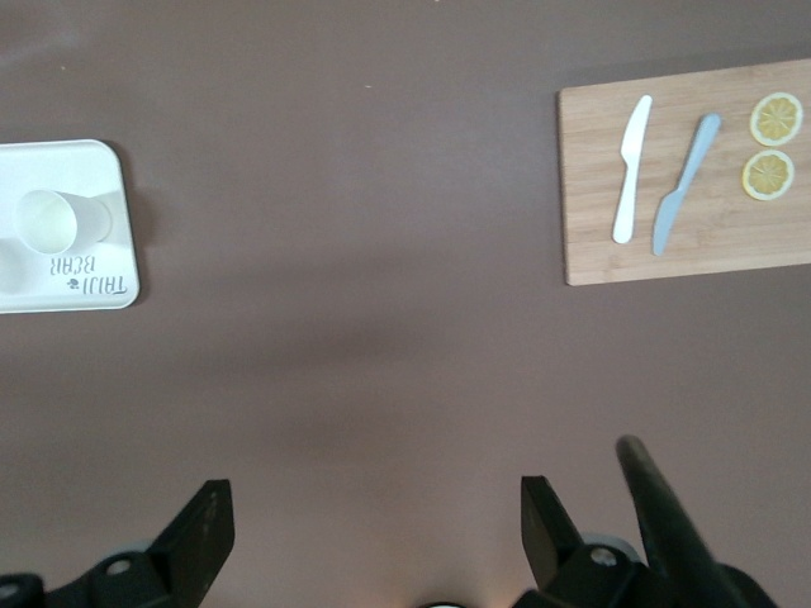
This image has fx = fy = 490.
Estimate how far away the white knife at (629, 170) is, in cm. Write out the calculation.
Actual span: about 16.9 cm
Edge pixels: (619, 242), (640, 98)
Apparent span = sqrt((640 - 619)^2 + (242 - 98)^2) = 146 px
Depth = focal length * actual span / apparent span = 490 * 16.9 / 146 = 56.7 cm
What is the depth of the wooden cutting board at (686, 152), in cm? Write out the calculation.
Actual span: about 23.8 cm
Edge pixels: (679, 75), (698, 273)
Apparent span = sqrt((698 - 679)^2 + (273 - 75)^2) = 199 px
Depth = focal length * actual span / apparent span = 490 * 23.8 / 199 = 58.6 cm
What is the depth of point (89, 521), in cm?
74.1
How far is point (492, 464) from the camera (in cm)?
68.7
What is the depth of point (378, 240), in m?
0.63
